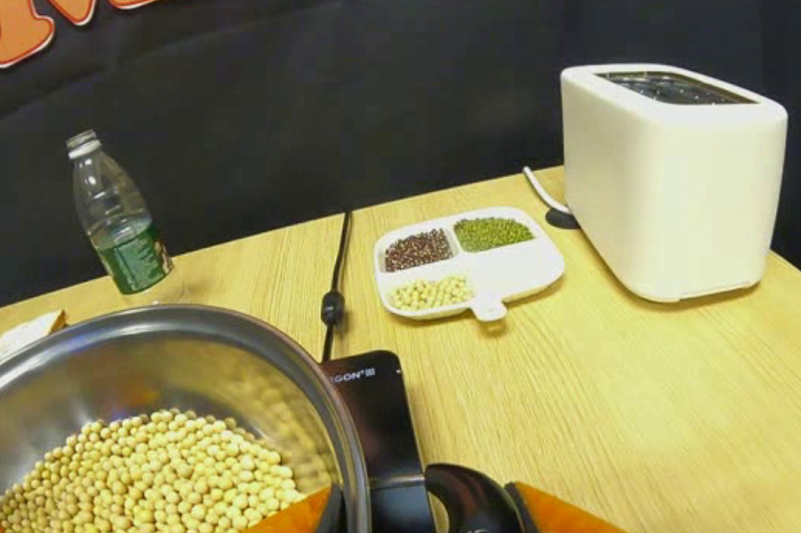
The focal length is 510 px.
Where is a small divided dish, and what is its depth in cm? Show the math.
Location: (515, 270)
Endpoints: (377, 286), (558, 250)
Size in pixels = sqrt((558 - 377)**2 + (286 - 250)**2) = 185 px
Actual size ~ 15.4 cm
Distance = focal length * actual size / size in pixels = 510 * 15.4 / 185 = 42.5 cm
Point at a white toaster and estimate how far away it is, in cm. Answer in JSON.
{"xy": [673, 138], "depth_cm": 26.7}
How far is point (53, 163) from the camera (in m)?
0.57
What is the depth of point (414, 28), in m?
0.53
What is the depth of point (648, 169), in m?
0.29
